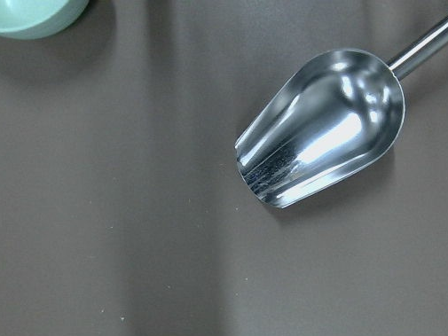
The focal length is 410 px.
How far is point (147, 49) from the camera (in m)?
0.382
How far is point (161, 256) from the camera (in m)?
0.376
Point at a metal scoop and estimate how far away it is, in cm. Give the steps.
Location: (325, 125)
Endpoints: (329, 51), (402, 124)
Size in the image = √((402 - 329)² + (124 - 51)²) = 103 px
Physical size ≈ 8.4 cm
Distance = focal length · physical size / size in the image = 410 · 8.4 / 103 = 33.4 cm
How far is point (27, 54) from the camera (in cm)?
38.7
